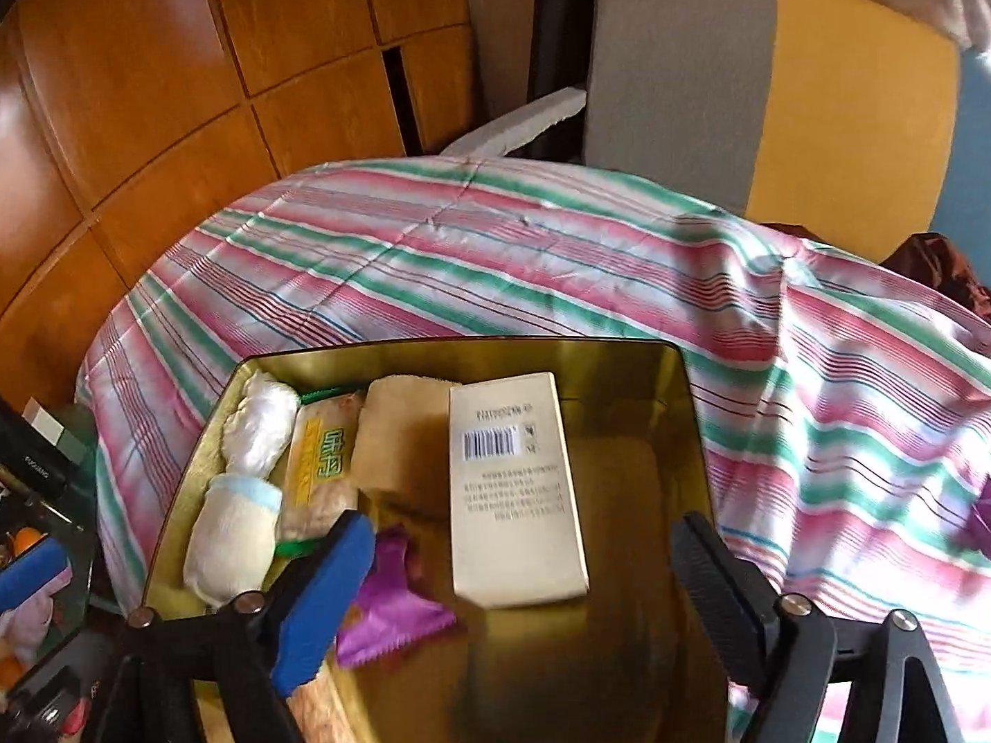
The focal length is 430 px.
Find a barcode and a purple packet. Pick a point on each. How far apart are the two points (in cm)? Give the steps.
Barcode: pixel (492, 442), depth ~ 18.2 cm
Purple packet: pixel (393, 612), depth ~ 16.1 cm
Gap in the image plane ~ 8.5 cm
Depth gap = 18.2 - 16.1 = 2.1 cm
Total distance = sqrt(gap in the image plane**2 + depth gap**2) = sqrt(8.5**2 + 2.1**2) = 8.8 cm
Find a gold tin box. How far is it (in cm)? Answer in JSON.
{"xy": [690, 439], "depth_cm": 18.1}
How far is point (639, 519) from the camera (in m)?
0.206
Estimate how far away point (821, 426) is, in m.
0.228
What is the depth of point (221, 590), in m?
0.166
